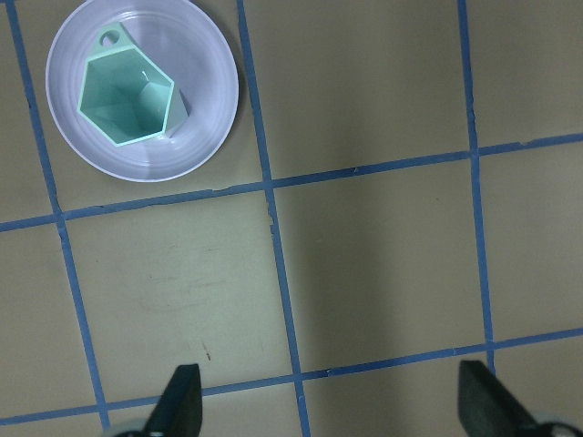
estimated 3D distance, the plate at pixel [200, 127] to pixel [26, 154]:
20.0 centimetres
the plate at pixel [200, 127] range from camera:
47.1 centimetres
depth of pixel [200, 279]:
50.3 centimetres
estimated depth of pixel [361, 128]:
48.5 centimetres
pixel [526, 39] depth estimate:
47.7 centimetres
